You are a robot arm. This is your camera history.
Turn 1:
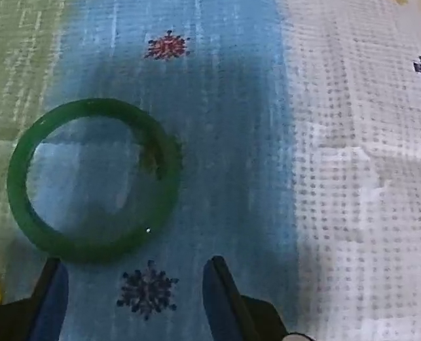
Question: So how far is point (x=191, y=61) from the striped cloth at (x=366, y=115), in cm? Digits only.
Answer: 8.9

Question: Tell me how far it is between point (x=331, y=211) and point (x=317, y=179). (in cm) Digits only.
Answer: 1.5

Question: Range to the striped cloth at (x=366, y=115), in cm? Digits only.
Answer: 18.5

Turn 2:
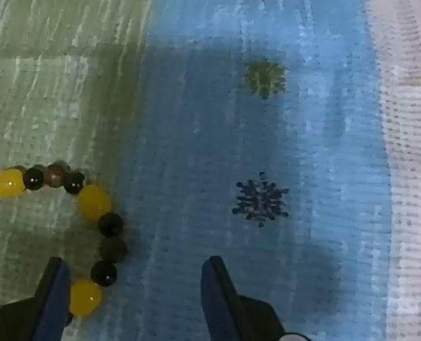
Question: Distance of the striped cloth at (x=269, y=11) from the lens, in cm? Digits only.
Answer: 19.9

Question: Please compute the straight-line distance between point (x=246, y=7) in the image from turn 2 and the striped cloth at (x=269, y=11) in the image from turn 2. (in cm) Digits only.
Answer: 1.2

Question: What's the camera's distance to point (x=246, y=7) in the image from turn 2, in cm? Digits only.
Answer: 20.0

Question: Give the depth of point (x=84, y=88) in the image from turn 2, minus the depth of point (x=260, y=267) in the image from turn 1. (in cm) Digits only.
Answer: 2.4

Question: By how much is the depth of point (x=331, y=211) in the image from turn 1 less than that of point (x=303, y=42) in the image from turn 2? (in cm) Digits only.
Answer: 2.5

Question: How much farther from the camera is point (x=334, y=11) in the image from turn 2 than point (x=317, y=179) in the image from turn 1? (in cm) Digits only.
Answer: 2.9

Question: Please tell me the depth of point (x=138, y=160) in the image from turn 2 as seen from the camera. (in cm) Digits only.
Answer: 16.7

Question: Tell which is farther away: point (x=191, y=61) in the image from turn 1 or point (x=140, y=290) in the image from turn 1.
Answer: point (x=191, y=61) in the image from turn 1

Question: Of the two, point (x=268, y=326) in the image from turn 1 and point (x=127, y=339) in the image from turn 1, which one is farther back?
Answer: point (x=127, y=339) in the image from turn 1

